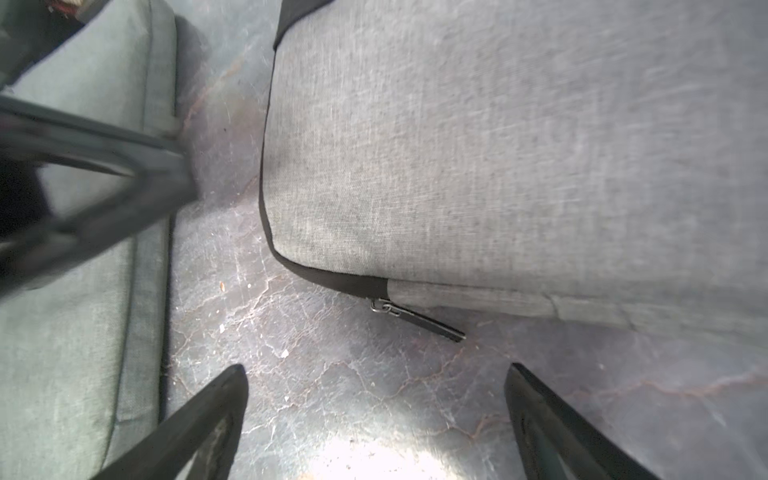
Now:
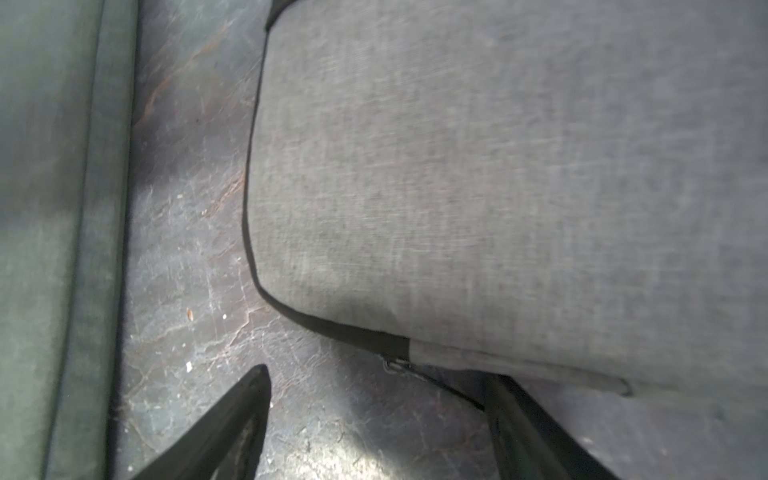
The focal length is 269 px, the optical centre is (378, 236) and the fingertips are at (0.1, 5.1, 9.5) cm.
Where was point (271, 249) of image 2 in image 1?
[283, 218]
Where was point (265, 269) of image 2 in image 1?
[279, 234]
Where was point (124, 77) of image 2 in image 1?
[167, 99]
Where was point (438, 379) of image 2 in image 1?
[414, 312]
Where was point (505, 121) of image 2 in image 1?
[448, 101]
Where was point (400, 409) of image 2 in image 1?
[389, 348]
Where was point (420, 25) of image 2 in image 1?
[386, 33]
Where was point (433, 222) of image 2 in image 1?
[401, 185]
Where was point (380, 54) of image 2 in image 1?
[357, 58]
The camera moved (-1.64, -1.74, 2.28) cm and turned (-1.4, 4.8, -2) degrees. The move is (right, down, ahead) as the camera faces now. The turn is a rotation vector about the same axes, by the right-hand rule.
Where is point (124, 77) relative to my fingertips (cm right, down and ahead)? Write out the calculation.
Match in image 1: (167, 99)
Lens distortion: small
Corrected for the turn = (167, 99) rotated by (1.4, -4.8, 2) degrees = (130, 72)
Disparity in x = 130 - 124 = 6 px, too small to triangulate
Depth by eye ≈ 19.7 cm
Right of the camera ≈ -18.7 cm
Down from the camera ≈ -10.9 cm
From the fingertips = (right, down, depth) - fingertips = (-18.7, -10.9, 19.7) - (0.1, 5.1, 9.5) = (-18.8, -16.0, 10.2) cm
Between the fingers? no
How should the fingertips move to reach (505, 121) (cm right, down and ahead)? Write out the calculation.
Match in image 1: (448, 101)
Lens distortion: small
Corrected for the turn = (448, 101) rotated by (1.4, -4.8, 2) degrees = (430, 97)
Disparity in x = 430 - 505 = -75 px
Pixels from centre = 430 - 378 = 52 px
Depth = (focal length * move right - pixels from centre * move ahead) / disparity = (269 * (-1.64) - 52 * 2.28) / (-75) = (-441.16 - 118.56) / (-75) = -559.72 / (-75) = 7.5 cm
Right of the camera ≈ 3.5 cm
Down from the camera ≈ -3.0 cm
From the fingertips = (right, down, depth) - fingertips = (3.5, -3.0, 7.5) - (0.1, 5.1, 9.5) = (3.4, -8.1, -2.0) cm
Between the fingers? no
